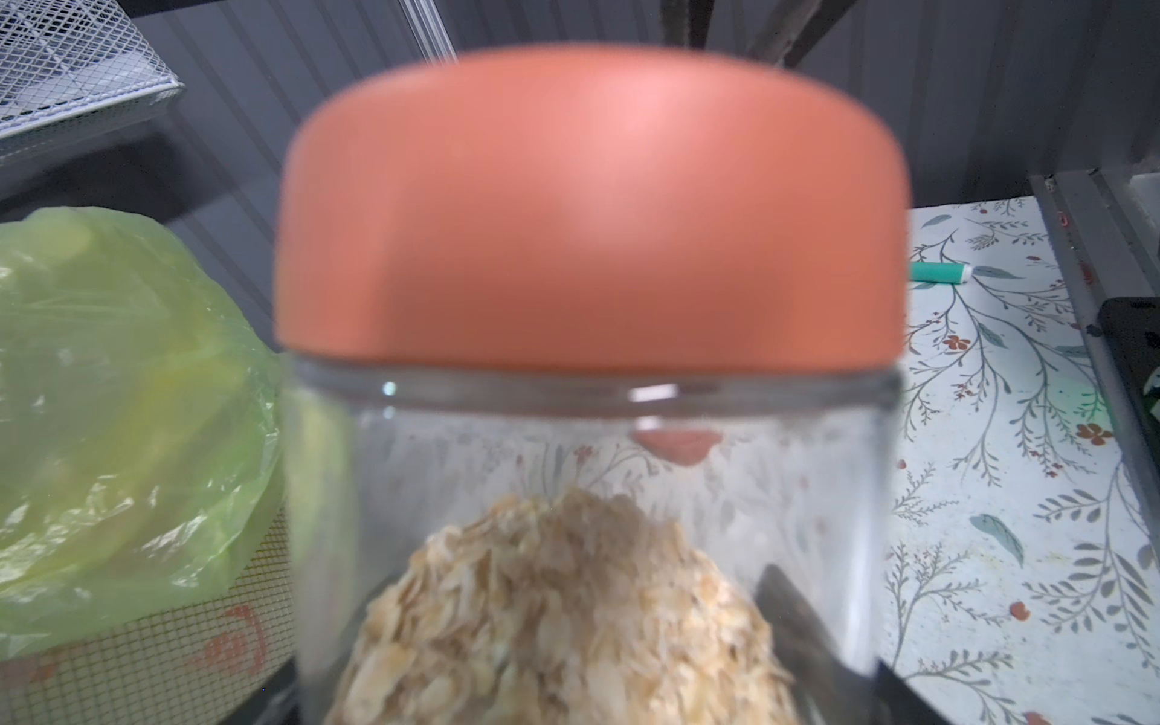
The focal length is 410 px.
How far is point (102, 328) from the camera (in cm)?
15.4
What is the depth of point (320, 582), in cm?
8.2
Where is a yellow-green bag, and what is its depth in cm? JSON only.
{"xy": [142, 499], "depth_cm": 14.5}
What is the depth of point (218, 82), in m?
0.46
